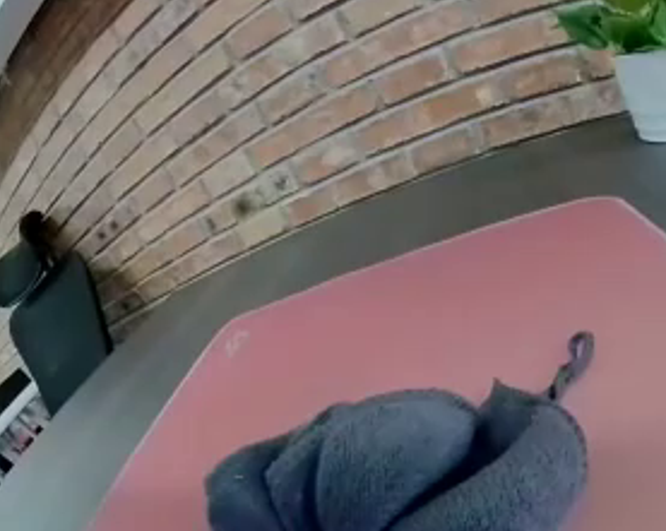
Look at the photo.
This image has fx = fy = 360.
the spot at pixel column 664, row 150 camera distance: 29 cm
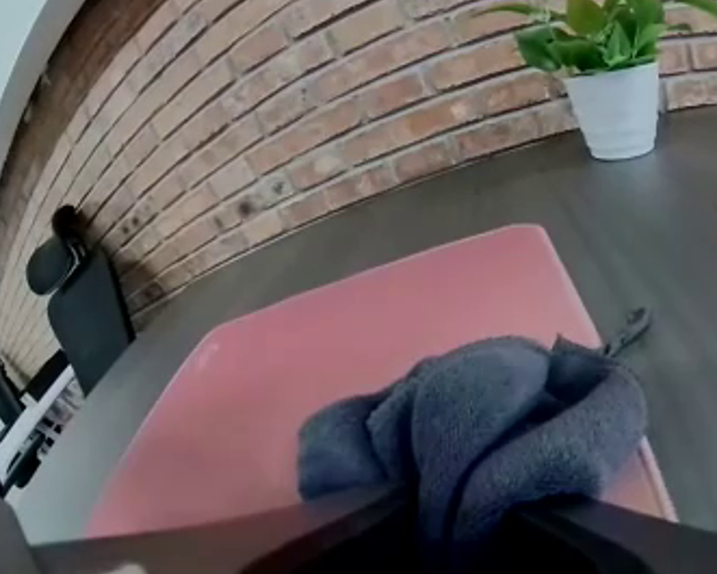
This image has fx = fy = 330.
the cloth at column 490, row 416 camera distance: 9 cm
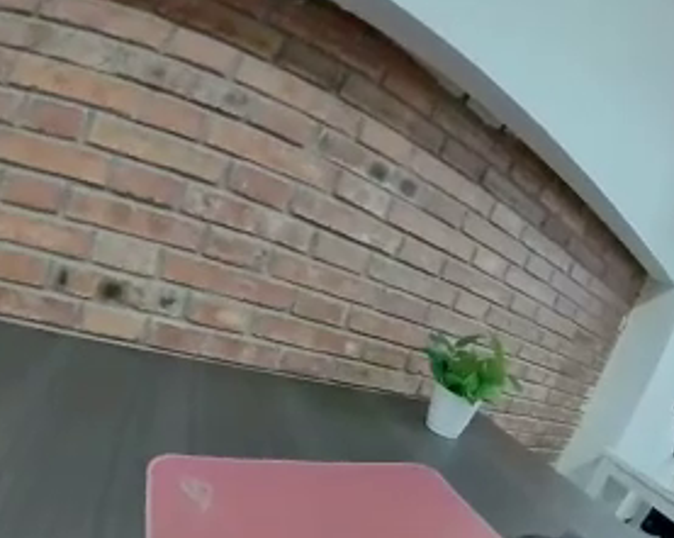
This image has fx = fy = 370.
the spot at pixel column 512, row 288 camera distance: 90 cm
